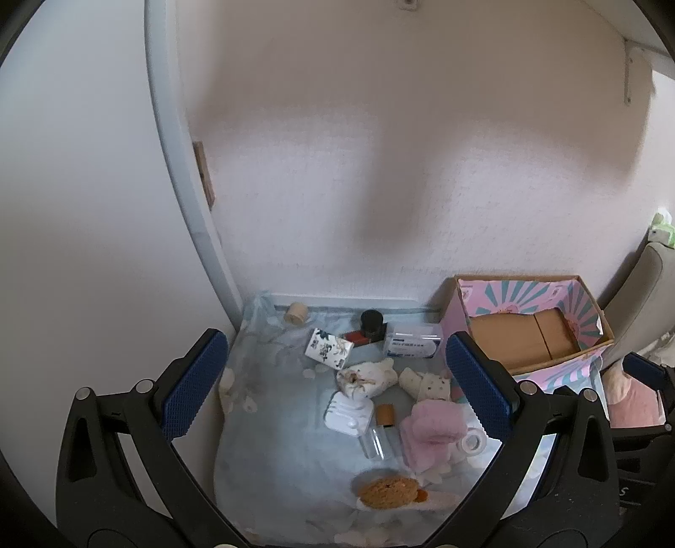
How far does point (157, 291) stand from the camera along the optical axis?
260 mm

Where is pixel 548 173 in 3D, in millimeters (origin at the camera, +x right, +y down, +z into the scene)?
(309, -136, 267)

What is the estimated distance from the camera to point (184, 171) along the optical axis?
27.7cm

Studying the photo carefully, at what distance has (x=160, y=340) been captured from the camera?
0.256 metres

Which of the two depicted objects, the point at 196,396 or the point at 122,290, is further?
the point at 122,290

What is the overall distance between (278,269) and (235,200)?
0.137 m

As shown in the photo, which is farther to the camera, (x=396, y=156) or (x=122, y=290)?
(x=396, y=156)

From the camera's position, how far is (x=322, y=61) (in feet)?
0.719

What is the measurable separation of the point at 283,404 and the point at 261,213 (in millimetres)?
287

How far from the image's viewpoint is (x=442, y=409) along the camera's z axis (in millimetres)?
290

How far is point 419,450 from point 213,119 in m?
0.506

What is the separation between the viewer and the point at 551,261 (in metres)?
0.363

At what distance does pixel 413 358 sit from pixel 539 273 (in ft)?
0.960

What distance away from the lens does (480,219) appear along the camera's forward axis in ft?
1.100

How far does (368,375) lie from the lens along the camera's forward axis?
0.370 meters

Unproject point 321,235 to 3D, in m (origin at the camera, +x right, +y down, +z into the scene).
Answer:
(-0.022, -0.047, 0.378)

